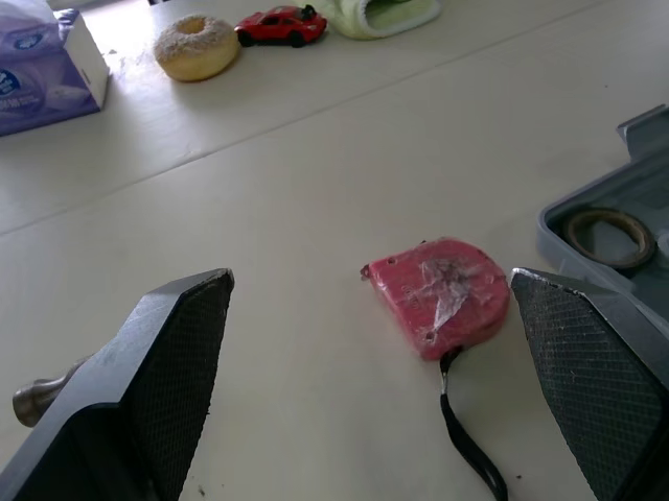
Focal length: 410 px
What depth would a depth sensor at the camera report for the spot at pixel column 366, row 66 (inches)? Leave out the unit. 15.1
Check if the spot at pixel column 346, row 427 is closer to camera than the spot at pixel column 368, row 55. Yes.
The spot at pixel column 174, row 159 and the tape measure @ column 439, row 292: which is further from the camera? spot at pixel column 174, row 159
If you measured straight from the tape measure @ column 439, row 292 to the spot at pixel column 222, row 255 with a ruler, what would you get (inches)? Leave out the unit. 5.1
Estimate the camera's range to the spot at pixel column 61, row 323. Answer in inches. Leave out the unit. 9.0
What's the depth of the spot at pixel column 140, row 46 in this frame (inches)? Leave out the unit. 19.2
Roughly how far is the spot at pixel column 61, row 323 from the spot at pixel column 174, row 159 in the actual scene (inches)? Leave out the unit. 5.9
